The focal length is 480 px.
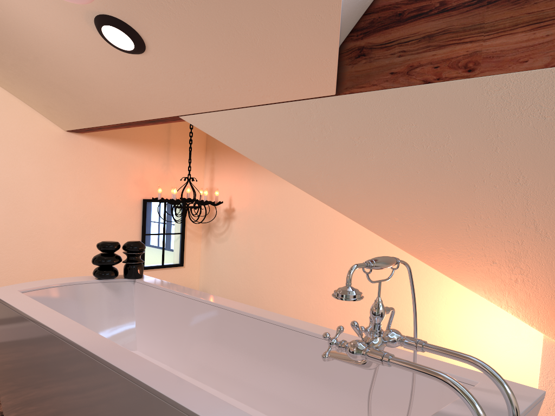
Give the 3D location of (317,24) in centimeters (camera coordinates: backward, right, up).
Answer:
(-161, 14, 68)

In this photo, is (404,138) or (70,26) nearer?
(404,138)

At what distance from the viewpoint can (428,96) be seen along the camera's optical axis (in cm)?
166

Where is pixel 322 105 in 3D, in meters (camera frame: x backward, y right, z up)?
(-1.98, 0.18, 0.50)

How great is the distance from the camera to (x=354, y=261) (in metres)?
3.47

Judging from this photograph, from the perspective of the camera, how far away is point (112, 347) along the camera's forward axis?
4.92 feet

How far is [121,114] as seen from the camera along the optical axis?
2.96m

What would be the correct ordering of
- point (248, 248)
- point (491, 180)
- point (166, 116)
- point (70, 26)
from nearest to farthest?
1. point (491, 180)
2. point (70, 26)
3. point (166, 116)
4. point (248, 248)

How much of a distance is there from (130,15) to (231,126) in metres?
0.69

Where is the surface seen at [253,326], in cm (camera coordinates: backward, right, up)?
(-198, -10, -41)

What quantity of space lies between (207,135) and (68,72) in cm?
200

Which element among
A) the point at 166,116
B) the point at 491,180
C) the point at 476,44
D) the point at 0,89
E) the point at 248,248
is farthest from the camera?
the point at 248,248

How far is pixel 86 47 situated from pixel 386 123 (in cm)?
153

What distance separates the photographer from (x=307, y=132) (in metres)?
2.13

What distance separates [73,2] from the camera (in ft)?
6.63

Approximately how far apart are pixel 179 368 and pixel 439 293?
1685 mm

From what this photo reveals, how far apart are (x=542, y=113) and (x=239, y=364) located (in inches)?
57.5

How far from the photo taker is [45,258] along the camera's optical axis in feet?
12.1

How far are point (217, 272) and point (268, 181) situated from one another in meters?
1.08

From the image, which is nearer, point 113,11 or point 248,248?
point 113,11

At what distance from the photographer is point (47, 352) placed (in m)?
1.69

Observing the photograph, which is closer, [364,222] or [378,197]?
[378,197]

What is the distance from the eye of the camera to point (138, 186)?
418 centimetres
